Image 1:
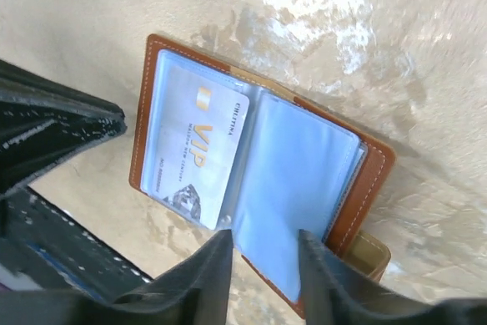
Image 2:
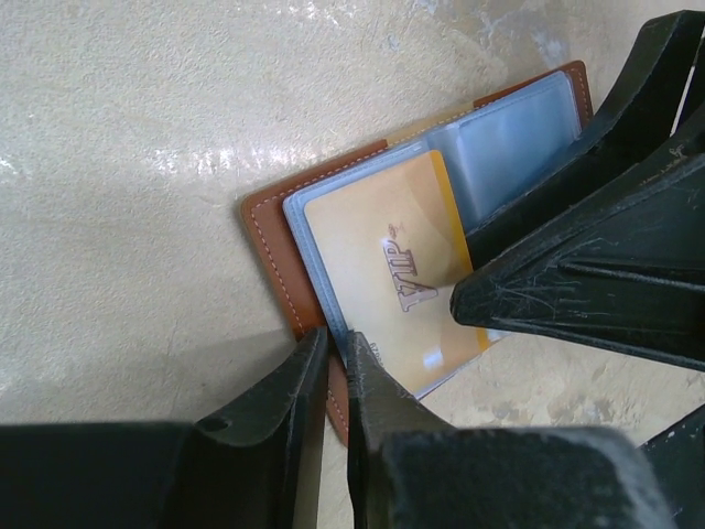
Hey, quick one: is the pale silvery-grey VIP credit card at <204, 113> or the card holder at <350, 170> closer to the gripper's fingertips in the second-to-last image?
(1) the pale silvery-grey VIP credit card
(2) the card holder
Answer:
(2)
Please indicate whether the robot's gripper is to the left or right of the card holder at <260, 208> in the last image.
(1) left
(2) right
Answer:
(2)
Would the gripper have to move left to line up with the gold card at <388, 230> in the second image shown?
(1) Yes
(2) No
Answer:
(2)
